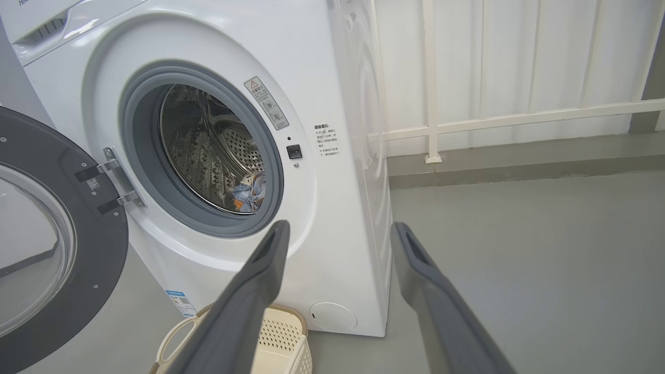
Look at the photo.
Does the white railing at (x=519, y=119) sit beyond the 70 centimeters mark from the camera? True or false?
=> true
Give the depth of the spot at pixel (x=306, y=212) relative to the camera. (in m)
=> 0.453 meters
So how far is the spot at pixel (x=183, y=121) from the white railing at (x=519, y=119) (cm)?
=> 120.1 centimeters
